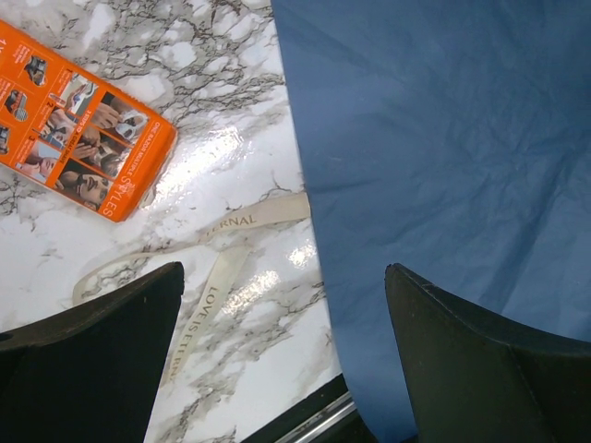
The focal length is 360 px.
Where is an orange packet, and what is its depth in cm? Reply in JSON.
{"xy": [75, 134], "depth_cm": 29.8}
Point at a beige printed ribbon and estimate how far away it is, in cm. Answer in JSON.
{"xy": [292, 208], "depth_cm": 35.8}
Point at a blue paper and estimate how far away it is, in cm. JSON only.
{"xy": [441, 113], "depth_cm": 37.0}
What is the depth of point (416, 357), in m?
0.112
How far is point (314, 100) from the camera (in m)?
0.348
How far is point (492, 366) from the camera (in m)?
0.068
